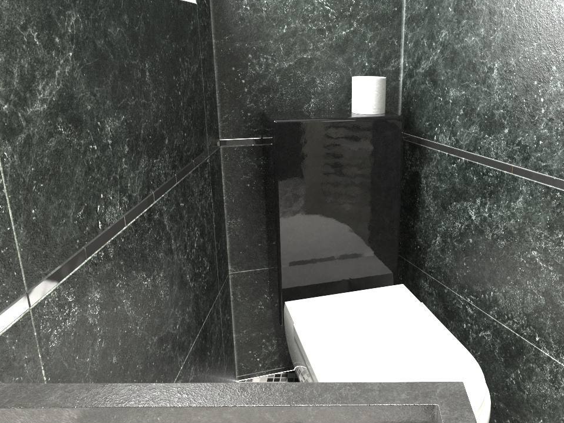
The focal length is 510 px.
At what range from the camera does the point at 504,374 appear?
1.70 m

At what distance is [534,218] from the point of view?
4.83 ft

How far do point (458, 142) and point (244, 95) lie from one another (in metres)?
0.81

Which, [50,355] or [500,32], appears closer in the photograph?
[50,355]

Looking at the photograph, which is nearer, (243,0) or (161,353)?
(161,353)

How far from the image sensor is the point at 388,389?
598 millimetres

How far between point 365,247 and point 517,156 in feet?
2.30

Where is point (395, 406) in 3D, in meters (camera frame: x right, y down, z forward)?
(0.13, 0.22, 0.57)

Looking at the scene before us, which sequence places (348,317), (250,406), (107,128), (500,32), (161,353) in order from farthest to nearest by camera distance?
(348,317) > (500,32) > (161,353) > (107,128) > (250,406)

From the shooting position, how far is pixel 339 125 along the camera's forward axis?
1.82m

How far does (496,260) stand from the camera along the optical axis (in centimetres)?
166

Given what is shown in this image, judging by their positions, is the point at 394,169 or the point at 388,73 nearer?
the point at 394,169

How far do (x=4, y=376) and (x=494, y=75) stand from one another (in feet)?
4.79

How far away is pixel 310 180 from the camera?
186cm

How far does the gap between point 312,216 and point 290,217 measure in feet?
0.26

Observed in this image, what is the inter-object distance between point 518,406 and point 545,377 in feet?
0.65

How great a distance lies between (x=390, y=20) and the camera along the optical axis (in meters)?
1.98

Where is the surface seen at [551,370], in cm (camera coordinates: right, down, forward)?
(83, 49, 149)

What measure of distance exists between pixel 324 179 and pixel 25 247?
1.18 meters

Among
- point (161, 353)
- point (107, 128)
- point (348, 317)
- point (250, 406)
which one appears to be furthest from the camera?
point (348, 317)

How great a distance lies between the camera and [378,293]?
6.41ft

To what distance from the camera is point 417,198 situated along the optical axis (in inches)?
81.3

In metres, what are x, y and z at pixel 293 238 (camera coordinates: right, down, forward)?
(0.04, 0.10, 1.92)
